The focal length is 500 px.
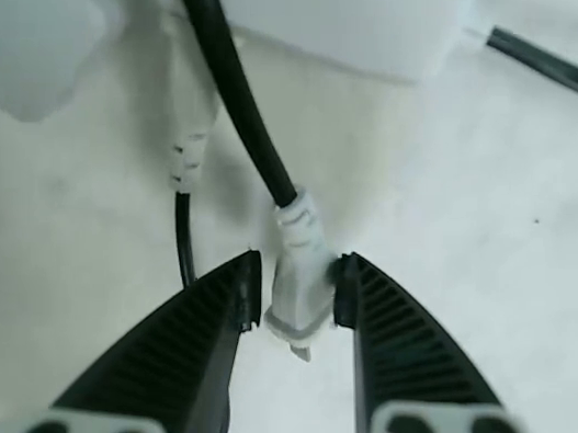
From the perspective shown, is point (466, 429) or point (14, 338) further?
point (14, 338)

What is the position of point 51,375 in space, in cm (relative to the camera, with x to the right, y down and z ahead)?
(-7.6, 5.1, 16.0)

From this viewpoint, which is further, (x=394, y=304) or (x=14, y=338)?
(x=14, y=338)

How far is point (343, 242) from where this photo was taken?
0.433ft

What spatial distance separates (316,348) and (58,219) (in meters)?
0.082

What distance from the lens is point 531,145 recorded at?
11.8 cm

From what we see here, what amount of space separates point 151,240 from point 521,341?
0.109 meters

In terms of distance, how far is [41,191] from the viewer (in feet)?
0.414

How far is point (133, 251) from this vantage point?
0.444ft

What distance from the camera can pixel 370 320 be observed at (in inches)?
4.15

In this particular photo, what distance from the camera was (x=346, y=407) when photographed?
0.536 ft

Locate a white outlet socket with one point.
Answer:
(0, 12)

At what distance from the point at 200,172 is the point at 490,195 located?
0.237 feet

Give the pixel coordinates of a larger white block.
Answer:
(341, 1)

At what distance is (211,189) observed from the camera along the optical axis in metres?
0.129

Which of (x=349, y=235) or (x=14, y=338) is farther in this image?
(x=14, y=338)

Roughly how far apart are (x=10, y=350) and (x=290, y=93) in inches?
4.64

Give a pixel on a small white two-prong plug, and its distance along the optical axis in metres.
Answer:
(303, 276), 0.127 metres

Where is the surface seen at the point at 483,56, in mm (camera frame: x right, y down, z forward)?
(42, -35, 108)

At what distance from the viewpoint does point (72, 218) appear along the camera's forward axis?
5.11 inches
